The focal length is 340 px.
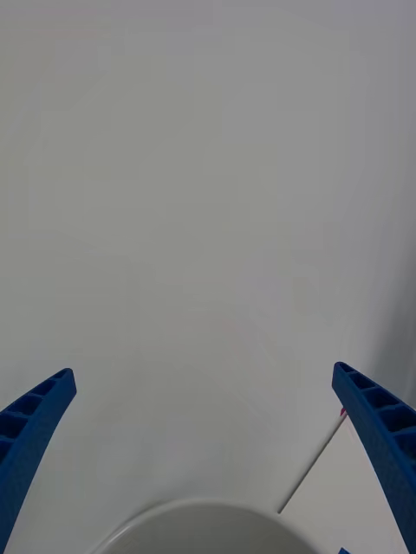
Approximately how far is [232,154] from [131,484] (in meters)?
0.254

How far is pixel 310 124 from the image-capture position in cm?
31.4

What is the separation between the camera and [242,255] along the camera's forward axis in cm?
28.5

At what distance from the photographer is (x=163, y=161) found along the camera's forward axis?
205mm

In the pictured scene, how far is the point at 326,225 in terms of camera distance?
38.8 cm

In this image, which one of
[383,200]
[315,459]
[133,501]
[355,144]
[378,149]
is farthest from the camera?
[315,459]

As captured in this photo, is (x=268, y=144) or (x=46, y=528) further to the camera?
(x=268, y=144)

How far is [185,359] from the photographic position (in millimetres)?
263

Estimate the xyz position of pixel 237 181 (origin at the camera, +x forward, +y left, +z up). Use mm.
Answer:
(259, -23, 74)

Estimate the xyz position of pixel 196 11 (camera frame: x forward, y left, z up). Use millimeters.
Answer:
(197, 6, 157)

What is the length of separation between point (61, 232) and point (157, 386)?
0.431 ft

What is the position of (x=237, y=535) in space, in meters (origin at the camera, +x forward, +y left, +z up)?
(0.272, -0.024, -0.207)

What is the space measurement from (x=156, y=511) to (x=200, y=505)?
35 millimetres

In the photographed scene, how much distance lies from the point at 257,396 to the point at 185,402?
11.5 cm

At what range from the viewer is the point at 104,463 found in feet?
0.738

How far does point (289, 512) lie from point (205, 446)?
0.911 ft

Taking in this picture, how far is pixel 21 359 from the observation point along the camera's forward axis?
0.558ft

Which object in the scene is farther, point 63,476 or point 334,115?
point 334,115

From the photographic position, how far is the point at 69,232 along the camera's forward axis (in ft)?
0.571

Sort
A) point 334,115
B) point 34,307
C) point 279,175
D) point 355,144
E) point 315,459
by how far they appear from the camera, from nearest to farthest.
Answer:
point 34,307, point 279,175, point 334,115, point 355,144, point 315,459

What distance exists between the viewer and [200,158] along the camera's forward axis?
0.743 feet

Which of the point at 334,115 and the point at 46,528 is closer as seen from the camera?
the point at 46,528

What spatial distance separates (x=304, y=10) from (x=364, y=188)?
0.780ft
